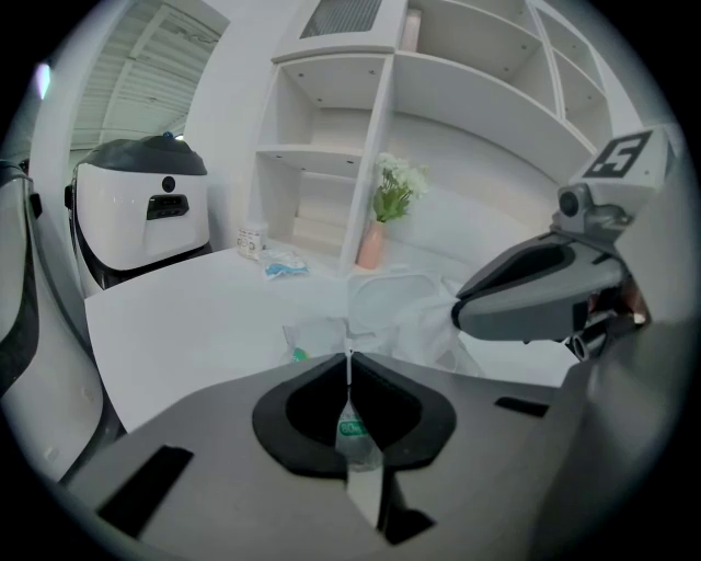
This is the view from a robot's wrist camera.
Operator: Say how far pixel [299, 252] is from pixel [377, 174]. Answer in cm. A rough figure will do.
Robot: 27
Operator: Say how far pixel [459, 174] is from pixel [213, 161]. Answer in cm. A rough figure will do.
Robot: 109
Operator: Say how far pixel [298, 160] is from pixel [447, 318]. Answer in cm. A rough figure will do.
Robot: 46
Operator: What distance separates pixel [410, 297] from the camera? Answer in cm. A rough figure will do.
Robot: 14
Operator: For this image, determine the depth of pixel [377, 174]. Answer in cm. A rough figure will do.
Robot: 34
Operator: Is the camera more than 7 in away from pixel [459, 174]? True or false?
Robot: true
